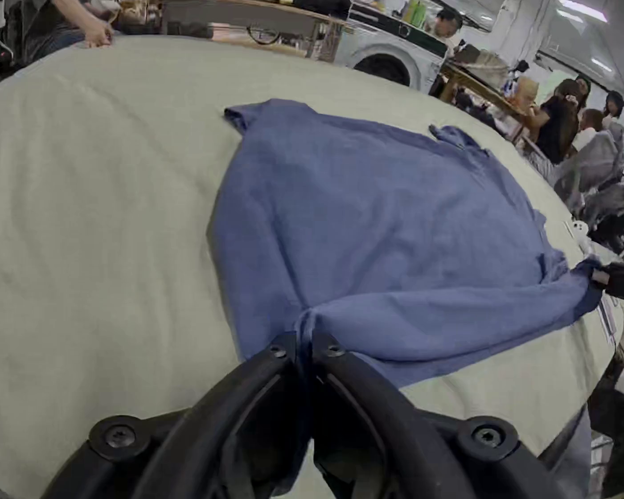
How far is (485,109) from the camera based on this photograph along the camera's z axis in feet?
10.189

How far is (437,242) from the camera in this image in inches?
9.89

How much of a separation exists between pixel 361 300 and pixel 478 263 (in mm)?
181

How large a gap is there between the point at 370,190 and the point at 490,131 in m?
1.139

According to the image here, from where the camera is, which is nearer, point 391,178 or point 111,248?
point 111,248

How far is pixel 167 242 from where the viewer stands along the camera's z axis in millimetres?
164

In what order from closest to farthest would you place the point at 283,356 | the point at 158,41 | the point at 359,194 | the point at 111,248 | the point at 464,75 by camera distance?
the point at 283,356 → the point at 111,248 → the point at 359,194 → the point at 158,41 → the point at 464,75

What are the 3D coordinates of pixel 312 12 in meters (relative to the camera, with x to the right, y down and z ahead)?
(0.016, -0.929, 0.703)

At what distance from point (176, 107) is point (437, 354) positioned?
39.6 centimetres

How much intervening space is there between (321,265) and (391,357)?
8.1cm

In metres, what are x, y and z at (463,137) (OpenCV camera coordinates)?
(0.350, -0.244, 0.475)

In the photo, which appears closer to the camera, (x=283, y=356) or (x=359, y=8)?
(x=283, y=356)

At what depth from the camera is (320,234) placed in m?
0.202

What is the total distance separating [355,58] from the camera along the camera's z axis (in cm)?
101.9

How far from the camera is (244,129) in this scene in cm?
26.6

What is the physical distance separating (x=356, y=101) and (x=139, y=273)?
0.520 m

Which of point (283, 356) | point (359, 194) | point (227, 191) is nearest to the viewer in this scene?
point (283, 356)

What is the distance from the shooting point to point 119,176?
0.594ft

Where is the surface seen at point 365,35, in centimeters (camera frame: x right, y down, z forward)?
(27.6, -101.4, 90.9)

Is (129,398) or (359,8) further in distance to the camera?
(359,8)

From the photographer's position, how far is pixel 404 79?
111.4 centimetres

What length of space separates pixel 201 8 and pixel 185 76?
0.872 metres

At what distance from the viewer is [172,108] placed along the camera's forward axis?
0.269 metres
